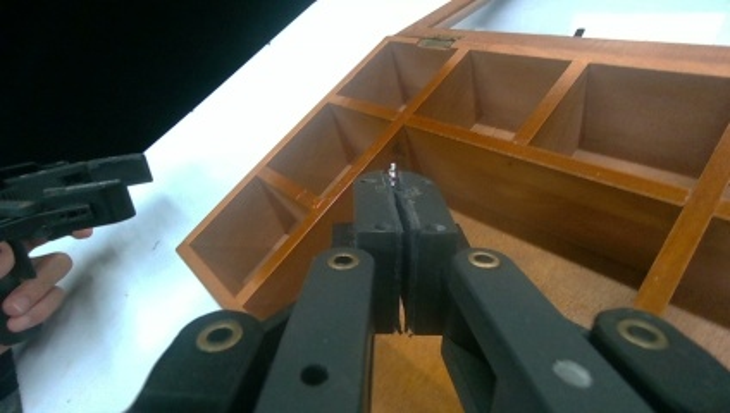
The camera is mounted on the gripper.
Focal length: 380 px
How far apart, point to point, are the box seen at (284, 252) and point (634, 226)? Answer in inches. It's about 5.6 in.
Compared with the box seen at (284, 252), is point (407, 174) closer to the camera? yes
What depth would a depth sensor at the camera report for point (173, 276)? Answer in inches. 10.6 in.
